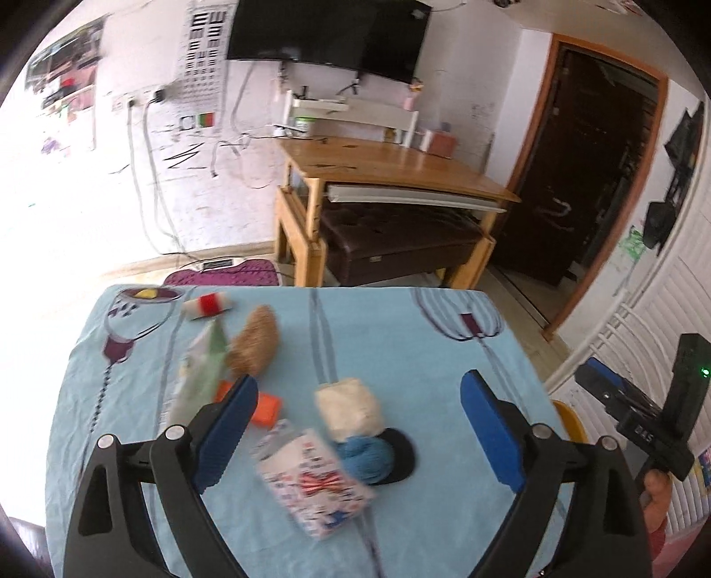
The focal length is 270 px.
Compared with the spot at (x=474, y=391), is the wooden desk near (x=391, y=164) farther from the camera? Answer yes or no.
yes

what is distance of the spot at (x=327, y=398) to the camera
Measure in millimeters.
The spot at (x=327, y=398) sits about 210 millimeters away.

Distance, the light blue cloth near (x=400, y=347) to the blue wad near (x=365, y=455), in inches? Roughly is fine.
It's about 6 inches.

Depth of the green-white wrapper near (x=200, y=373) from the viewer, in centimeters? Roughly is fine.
Close to 19 centimeters.

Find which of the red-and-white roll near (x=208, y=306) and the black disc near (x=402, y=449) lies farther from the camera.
Probably the red-and-white roll.

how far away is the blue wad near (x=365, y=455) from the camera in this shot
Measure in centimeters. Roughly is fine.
It's 17 centimeters away.

